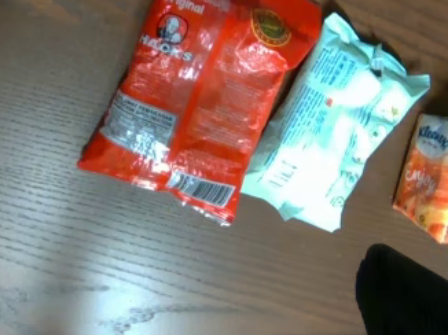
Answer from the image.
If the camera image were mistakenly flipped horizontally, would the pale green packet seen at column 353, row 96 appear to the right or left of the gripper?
left
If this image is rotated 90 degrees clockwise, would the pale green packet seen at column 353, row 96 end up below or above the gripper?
below
